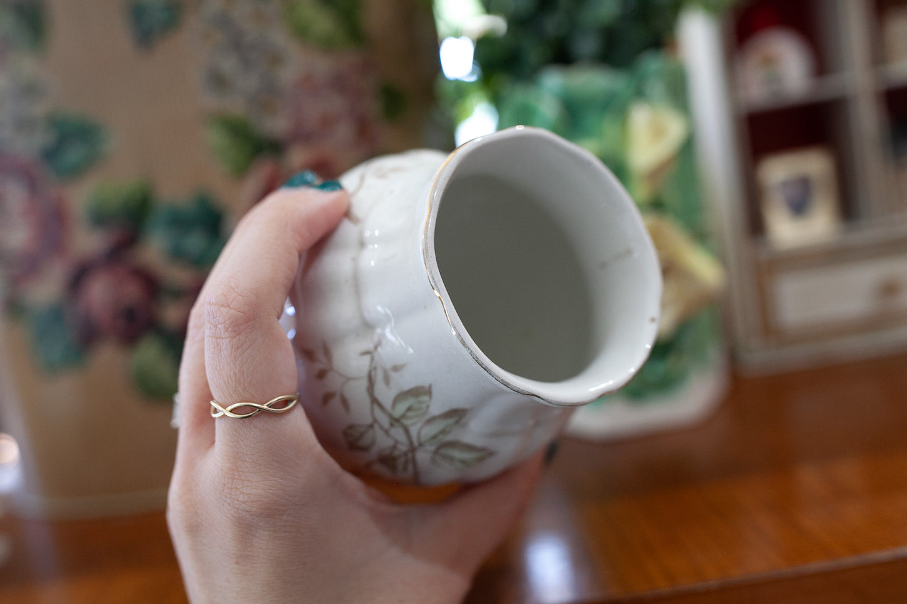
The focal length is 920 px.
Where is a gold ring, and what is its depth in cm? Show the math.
Pixel: (256, 407)
Edge pixels: (211, 412), (299, 401)
Size in the image = √((299 − 211)² + (412 − 401)²) = 89 px
Actual size ≈ 1.8 cm
Depth = focal length × actual size / size in the image = 920 × 1.8 / 89 = 18.6 cm
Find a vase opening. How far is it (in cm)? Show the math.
Pixel: (542, 266)
Edge pixels: (477, 140), (607, 391)
Size in the image = √((607 − 477)² + (391 − 140)²) = 283 px
Actual size ≈ 6.5 cm
Depth = focal length × actual size / size in the image = 920 × 6.5 / 283 = 21.1 cm
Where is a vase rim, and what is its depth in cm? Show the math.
Pixel: (456, 325)
Edge pixels: (472, 140), (595, 398)
Size in the image = √((595 − 472)² + (398 − 140)²) = 286 px
Actual size ≈ 5.5 cm
Depth = focal length × actual size / size in the image = 920 × 5.5 / 286 = 17.7 cm
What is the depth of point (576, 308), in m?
0.22
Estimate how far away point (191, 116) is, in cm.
27.7
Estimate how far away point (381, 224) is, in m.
0.19
